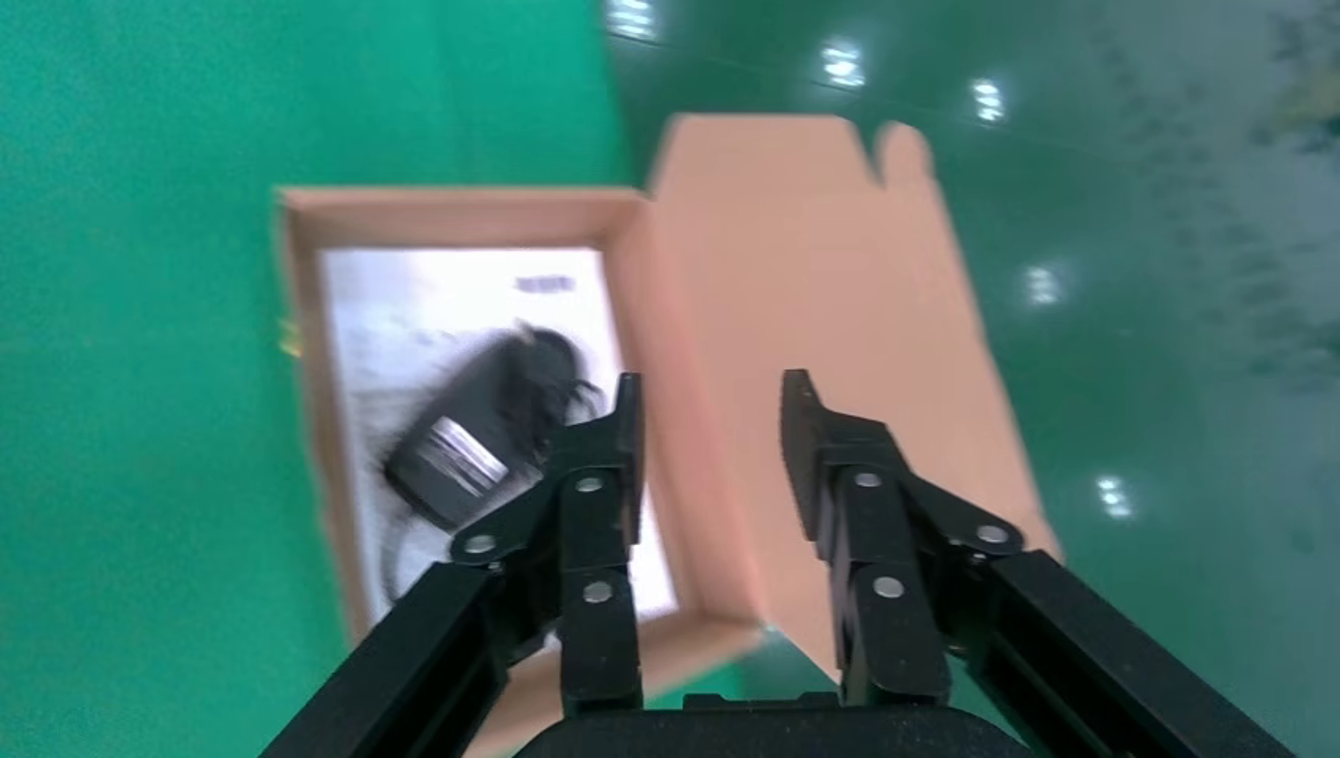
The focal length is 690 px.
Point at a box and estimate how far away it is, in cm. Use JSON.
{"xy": [784, 267], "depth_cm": 43.2}
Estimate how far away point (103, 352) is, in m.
0.28
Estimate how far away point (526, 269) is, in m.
0.39
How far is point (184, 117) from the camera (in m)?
0.31
